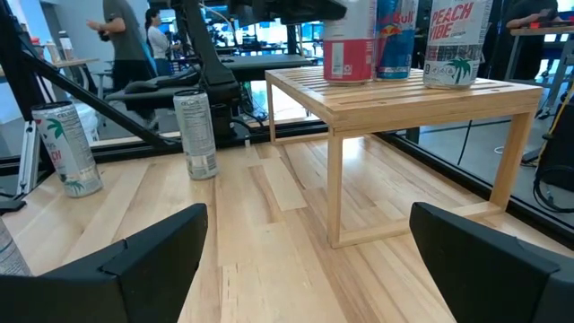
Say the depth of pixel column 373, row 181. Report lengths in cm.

Roughly 49.5 centimetres

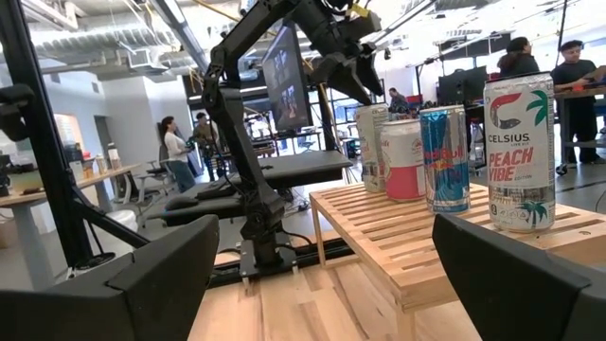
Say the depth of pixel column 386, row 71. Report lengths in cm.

Roughly 512.0 centimetres

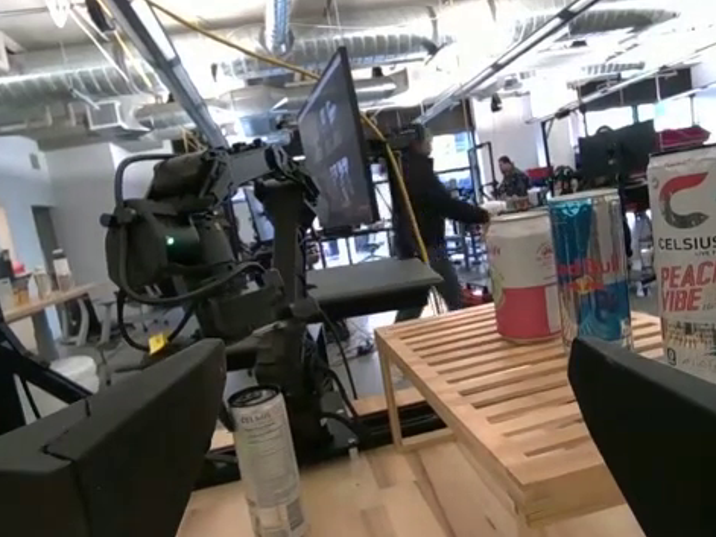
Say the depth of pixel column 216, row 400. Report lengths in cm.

Roughly 10.1 centimetres

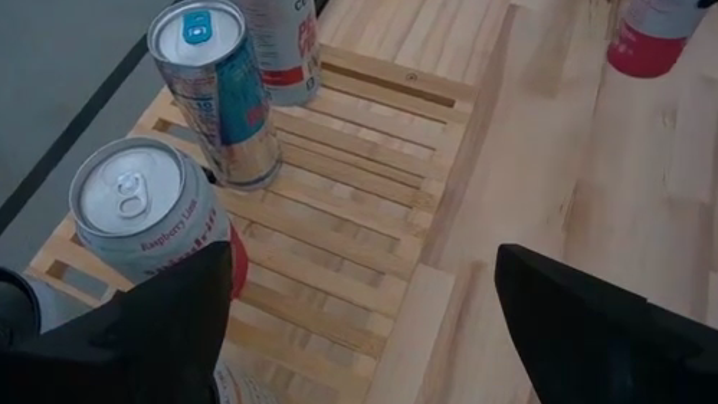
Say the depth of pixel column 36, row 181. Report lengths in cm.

Roughly 145.5 centimetres

